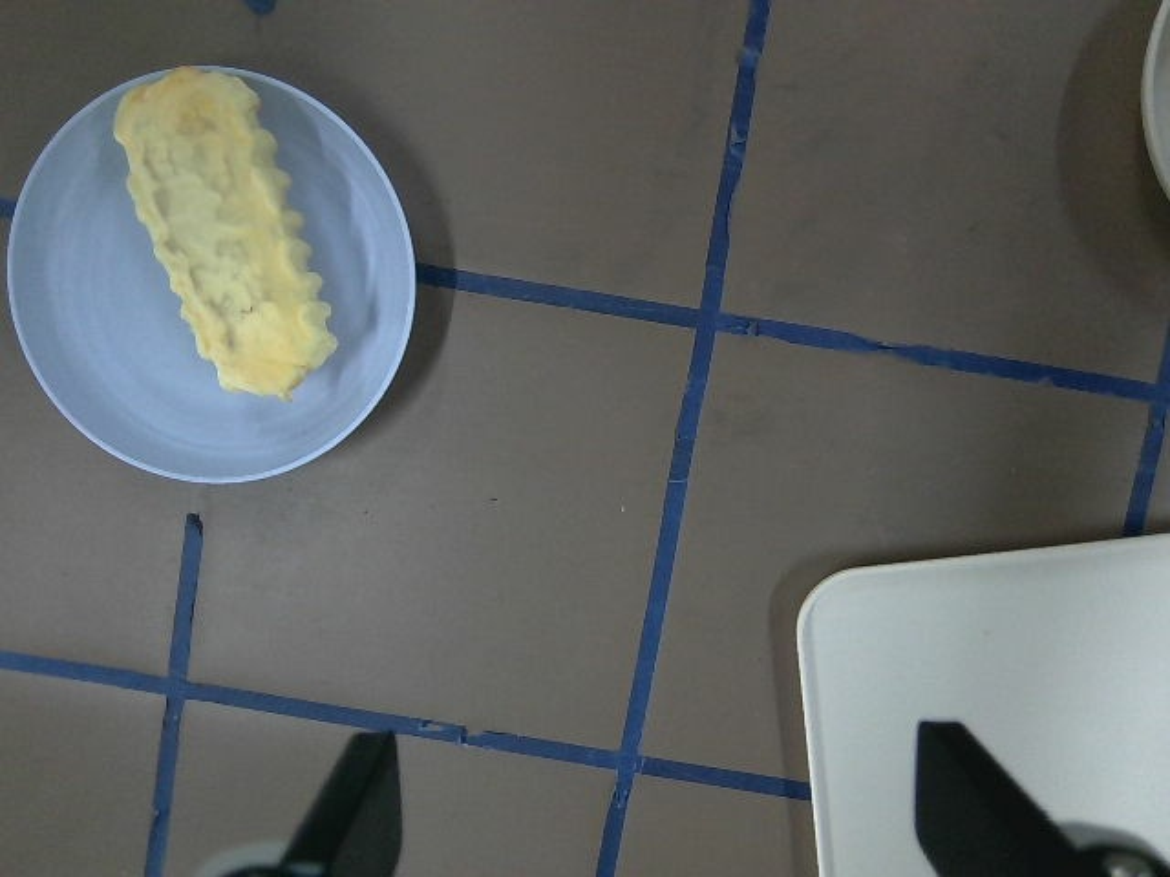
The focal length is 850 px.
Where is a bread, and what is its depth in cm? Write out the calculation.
Location: (222, 227)
Endpoints: (168, 73), (286, 398)
Apparent size = sqrt((286 - 168)^2 + (398 - 73)^2) = 346 px
Real size: about 15.5 cm
Depth = focal length * real size / apparent size = 850 * 15.5 / 346 = 38.1 cm
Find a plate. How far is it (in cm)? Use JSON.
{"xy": [110, 366], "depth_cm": 43.4}
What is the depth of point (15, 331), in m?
0.45
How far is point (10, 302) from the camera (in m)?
0.41
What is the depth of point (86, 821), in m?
0.46
